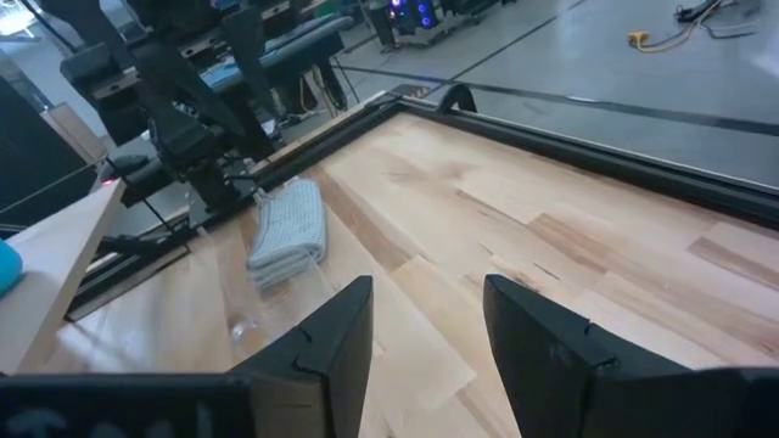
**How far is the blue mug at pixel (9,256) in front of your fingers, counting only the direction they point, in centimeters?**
Approx. 23.3 centimeters.

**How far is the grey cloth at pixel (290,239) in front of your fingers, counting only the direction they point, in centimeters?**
Approx. 35.3 centimeters.

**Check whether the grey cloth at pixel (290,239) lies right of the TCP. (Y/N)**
N

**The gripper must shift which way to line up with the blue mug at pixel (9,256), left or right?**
Left, I think.

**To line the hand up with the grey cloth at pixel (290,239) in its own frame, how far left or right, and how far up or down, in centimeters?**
It's 13.5 centimeters to the left and 13.6 centimeters down.

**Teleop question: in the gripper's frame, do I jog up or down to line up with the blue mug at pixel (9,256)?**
In the end effector's frame, the vertical direction toward the blue mug at pixel (9,256) is down.

